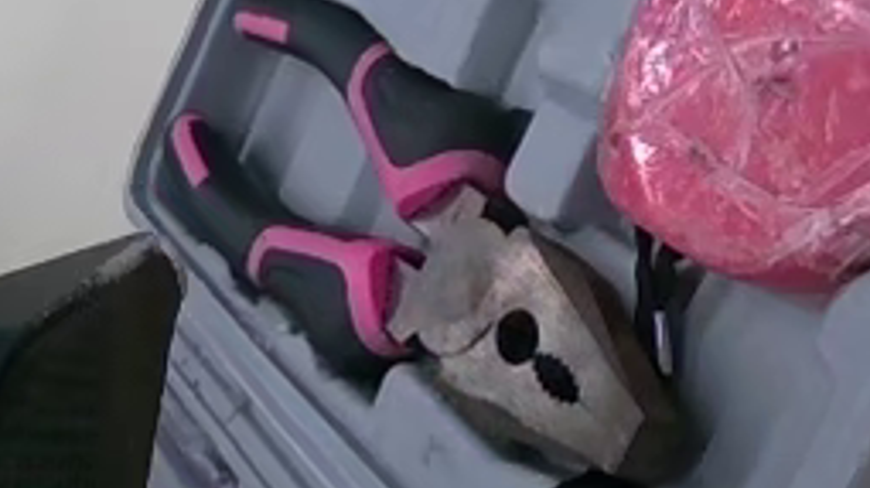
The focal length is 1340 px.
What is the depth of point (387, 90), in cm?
22.7
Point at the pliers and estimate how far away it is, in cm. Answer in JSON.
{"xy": [523, 336], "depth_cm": 19.4}
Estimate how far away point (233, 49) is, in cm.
29.0
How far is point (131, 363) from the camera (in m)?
0.091
